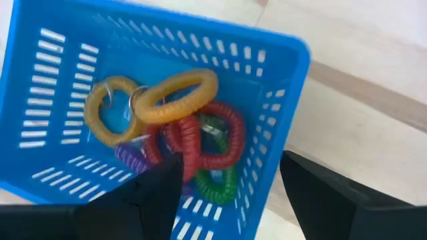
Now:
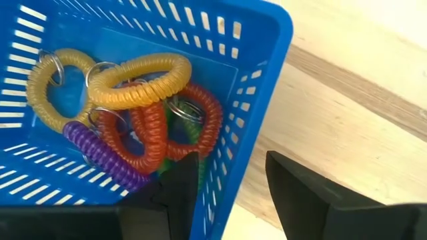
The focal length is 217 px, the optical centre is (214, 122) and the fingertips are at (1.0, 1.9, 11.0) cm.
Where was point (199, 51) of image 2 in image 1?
[227, 71]
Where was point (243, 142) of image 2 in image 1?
[271, 152]
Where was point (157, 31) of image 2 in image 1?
[190, 56]
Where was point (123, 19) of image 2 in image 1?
[163, 48]
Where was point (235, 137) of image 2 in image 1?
[264, 147]
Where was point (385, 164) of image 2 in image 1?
[411, 169]
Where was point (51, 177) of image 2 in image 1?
[105, 183]
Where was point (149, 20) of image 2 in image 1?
[185, 49]
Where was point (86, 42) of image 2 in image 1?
[130, 68]
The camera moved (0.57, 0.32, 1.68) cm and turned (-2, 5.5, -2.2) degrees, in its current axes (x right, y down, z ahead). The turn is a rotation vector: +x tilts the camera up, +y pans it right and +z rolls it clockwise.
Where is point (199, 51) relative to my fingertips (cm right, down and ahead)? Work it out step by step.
In image 1: (227, 71)
Lens distortion: small, but the point shifts too little to triangulate reliably
Depth by eye ≈ 12.9 cm
Right of the camera = (x - centre x) × depth / focal length = (199 - 214) × 12.9 / 217 = -0.9 cm
Down from the camera = (y - centre y) × depth / focal length = (51 - 122) × 12.9 / 217 = -4.2 cm
Offset = (right, down, depth) - fingertips = (-0.9, -4.2, 12.9) - (1.0, 1.9, 11.0) = (-1.9, -6.1, 1.9) cm
Between the fingers? no
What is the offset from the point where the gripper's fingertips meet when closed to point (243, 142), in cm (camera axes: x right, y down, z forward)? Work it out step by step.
In image 1: (271, 152)
Lens distortion: small
Corrected for the turn = (271, 152) rotated by (2, -5.5, 2.2) degrees = (248, 146)
Parallax in x = 248 - 243 = 5 px, too small to triangulate
Depth by eye ≈ 8.1 cm
Right of the camera = (x - centre x) × depth / focal length = (243 - 214) × 8.1 / 217 = 1.1 cm
Down from the camera = (y - centre y) × depth / focal length = (142 - 122) × 8.1 / 217 = 0.7 cm
Offset = (right, down, depth) - fingertips = (1.1, 0.7, 8.1) - (1.0, 1.9, 11.0) = (0.1, -1.2, -2.9) cm
Between the fingers? no
